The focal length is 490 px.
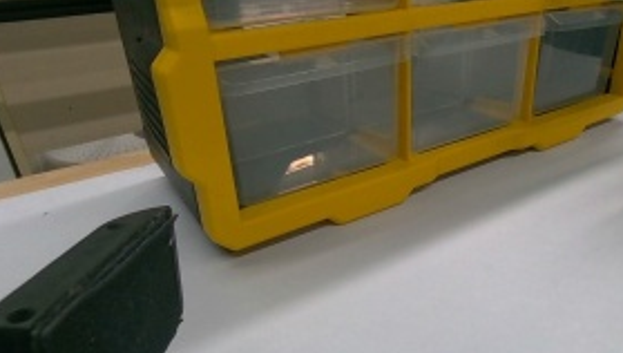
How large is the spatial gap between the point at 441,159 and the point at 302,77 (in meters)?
0.13

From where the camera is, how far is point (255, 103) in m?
0.26

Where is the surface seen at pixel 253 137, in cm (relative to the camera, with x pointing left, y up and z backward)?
(3.1, 2.1, -26.8)

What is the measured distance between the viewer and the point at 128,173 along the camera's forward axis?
39.3cm

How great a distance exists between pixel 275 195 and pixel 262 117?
4.8 centimetres

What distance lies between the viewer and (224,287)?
0.25 metres

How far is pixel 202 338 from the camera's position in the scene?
0.729 feet

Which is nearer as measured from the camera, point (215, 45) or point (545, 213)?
point (215, 45)

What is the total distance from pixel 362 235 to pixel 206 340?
0.362ft

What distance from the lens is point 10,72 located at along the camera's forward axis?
3.916 feet

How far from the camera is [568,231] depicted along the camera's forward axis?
0.894 feet

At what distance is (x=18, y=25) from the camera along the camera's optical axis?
3.848 feet

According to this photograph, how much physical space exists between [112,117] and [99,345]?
1.36 m

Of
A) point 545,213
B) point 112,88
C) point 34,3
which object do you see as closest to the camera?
point 545,213

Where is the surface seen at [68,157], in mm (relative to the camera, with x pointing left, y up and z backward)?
(591, 45, -1241)

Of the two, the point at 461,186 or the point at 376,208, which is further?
the point at 461,186

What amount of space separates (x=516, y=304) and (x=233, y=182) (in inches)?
6.06

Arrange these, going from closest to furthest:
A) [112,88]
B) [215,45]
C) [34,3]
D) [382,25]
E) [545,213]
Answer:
1. [215,45]
2. [382,25]
3. [545,213]
4. [34,3]
5. [112,88]

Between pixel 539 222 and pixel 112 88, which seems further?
pixel 112 88

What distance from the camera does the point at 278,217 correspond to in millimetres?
274

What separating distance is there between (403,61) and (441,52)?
0.087 feet

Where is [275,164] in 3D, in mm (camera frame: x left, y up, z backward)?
(20, 7, -281)

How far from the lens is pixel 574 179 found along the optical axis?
328mm
